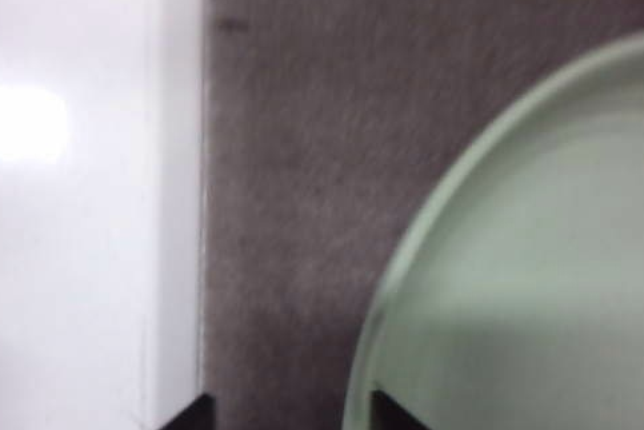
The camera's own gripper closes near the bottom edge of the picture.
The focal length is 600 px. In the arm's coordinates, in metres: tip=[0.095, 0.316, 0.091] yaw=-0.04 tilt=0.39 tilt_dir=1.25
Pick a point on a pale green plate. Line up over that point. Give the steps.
Pale green plate: pixel (536, 323)
Spot straight below the gripper: (266, 359)
Offset right in the image: about 0.090 m
Offset up in the image: about 0.013 m
Image right, in the arm's axes = (cos(yaw), sin(yaw)) = (cos(-0.04), sin(-0.04)) = (0.999, -0.040)
Image up, in the arm's axes = (-sin(yaw), cos(yaw)) = (0.040, 0.999)
Move = offset right * image right + offset up * image up = 0.090 * (0.999, -0.040) + 0.013 * (0.040, 0.999) = (0.090, 0.009) m
Goal = tip + move = (0.095, 0.316) + (0.090, 0.009) = (0.185, 0.325) m
Length of the move = sqrt(0.090^2 + 0.009^2) = 0.090 m
Lined up to begin with (within 0.02 m)? 0.090 >= 0.02, so no
